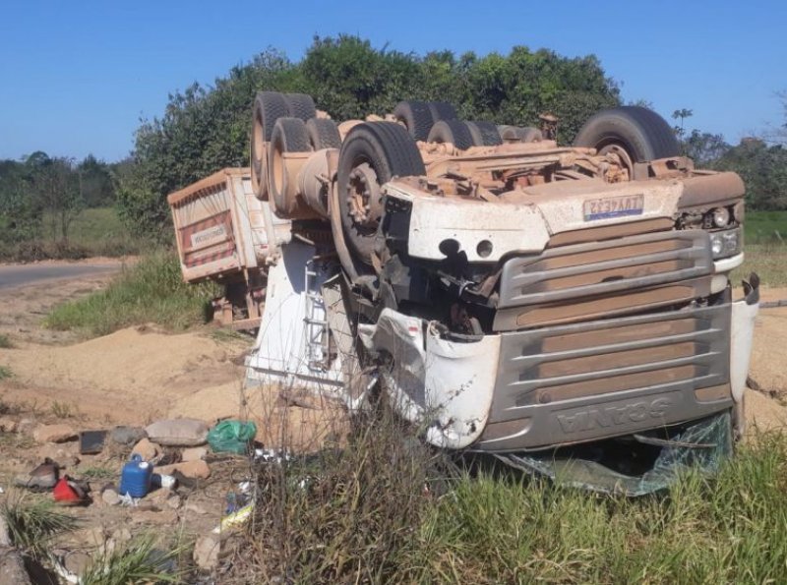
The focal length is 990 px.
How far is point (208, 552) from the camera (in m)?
4.414
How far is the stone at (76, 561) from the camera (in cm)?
436.7
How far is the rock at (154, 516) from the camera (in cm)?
516.4
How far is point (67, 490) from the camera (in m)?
5.256
